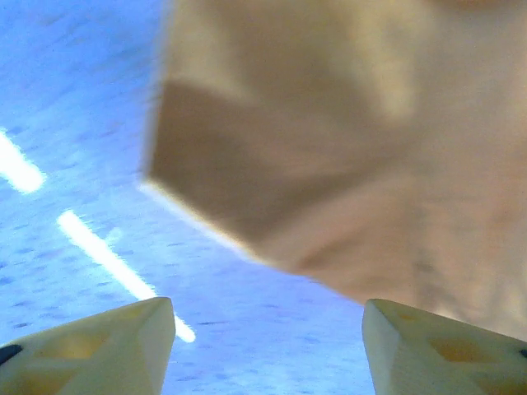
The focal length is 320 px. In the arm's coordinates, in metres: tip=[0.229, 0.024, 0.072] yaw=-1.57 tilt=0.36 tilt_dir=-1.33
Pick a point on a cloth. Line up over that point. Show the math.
Cloth: pixel (342, 136)
Spot straight below the gripper: (222, 222)
Error right in the image ≈ 0.059 m
Error up in the image ≈ 0.037 m
Image right, in the arm's axes = (cos(yaw), sin(yaw)) = (cos(-1.57), sin(-1.57)) = (0.001, -1.000)
Image up, in the arm's axes = (-sin(yaw), cos(yaw)) = (1.000, 0.001)
Move = error right × image right + error up × image up = 0.059 × (0.001, -1.000) + 0.037 × (1.000, 0.001) = (0.037, -0.059) m
Target = tip + move = (0.229, 0.024) + (0.037, -0.059) = (0.266, -0.035) m
Distance to move = √(0.037² + (-0.059)²) = 0.070 m
Lined up before moving (within 0.02 m)? 0.070 ≥ 0.02, so no
